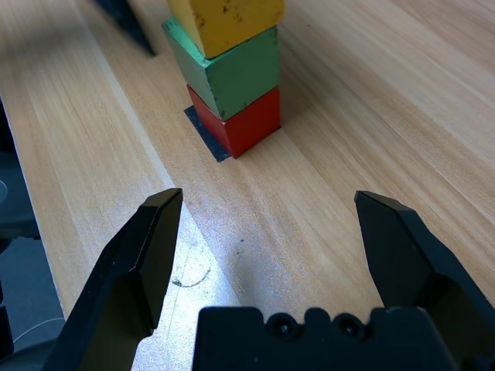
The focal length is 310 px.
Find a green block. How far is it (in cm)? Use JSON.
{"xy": [230, 80], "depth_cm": 14.5}
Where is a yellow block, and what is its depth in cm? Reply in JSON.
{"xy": [217, 25], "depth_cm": 11.8}
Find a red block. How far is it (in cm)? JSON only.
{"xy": [237, 133], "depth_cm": 17.9}
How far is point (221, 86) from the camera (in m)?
0.144
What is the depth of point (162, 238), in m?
0.097
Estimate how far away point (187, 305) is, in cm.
16.2
